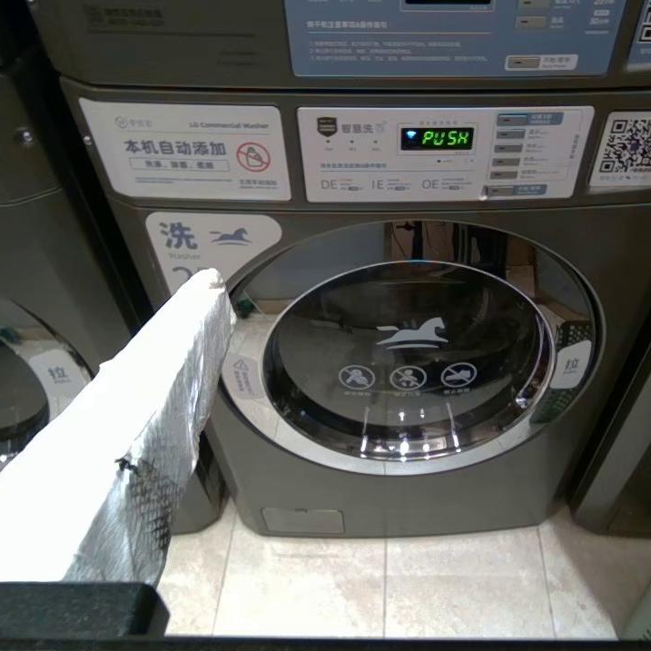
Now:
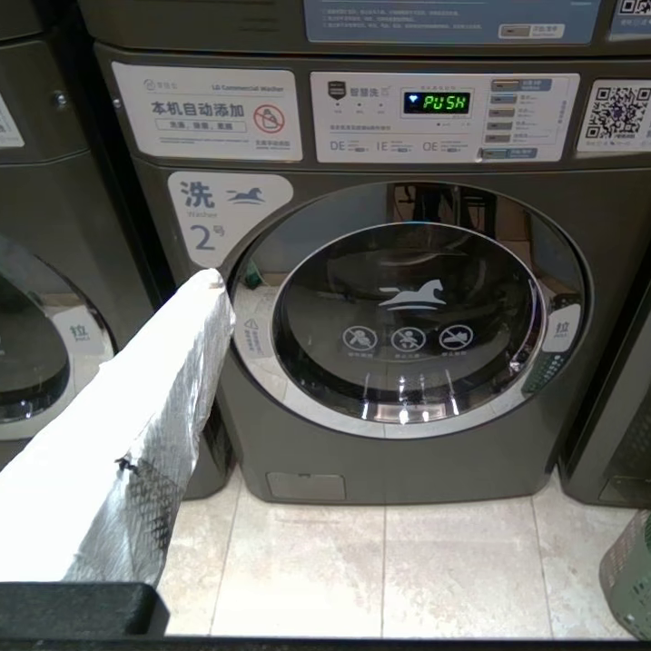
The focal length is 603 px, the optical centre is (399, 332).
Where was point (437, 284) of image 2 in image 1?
[438, 322]
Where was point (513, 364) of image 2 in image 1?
[519, 400]
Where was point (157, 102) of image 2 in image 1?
[130, 140]
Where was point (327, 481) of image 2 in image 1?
[324, 516]
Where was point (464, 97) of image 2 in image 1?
[467, 132]
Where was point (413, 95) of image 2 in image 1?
[411, 131]
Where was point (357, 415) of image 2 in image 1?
[354, 451]
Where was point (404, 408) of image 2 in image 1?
[404, 442]
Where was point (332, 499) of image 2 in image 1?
[331, 533]
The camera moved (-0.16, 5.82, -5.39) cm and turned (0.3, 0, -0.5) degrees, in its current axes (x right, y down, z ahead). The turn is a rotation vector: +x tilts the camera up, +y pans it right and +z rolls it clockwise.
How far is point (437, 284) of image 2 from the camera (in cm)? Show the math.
In image 1: (438, 322)
Lens distortion: small
With the camera's turn undone = (438, 322) rotated by (-0.3, 0, 0.5) degrees = (438, 325)
Shift in y = 325 − 284 = 41 px
Pixels from centre = 325 − 332 = -7 px
Depth = (focal length × move down − pixels from centre × move ahead) / shift = (603 × 5.82 − (-7) × (-5.39)) / 41 = (3509.46 − 37.73) / 41 = 3471.73 / 41 = 84.7 cm
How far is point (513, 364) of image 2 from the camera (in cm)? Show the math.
In image 1: (519, 400)
Lens distortion: small
With the camera's turn undone = (519, 400) rotated by (-0.3, 0, 0.5) degrees = (518, 404)
Shift in y = 404 − 364 = 40 px
Pixels from centre = 404 − 332 = 72 px
Depth = (focal length × move down − pixels from centre × move ahead) / shift = (603 × 5.82 − 72 × (-5.39)) / 40 = (3509.46 − (-388.08)) / 40 = 3897.54 / 40 = 97.4 cm
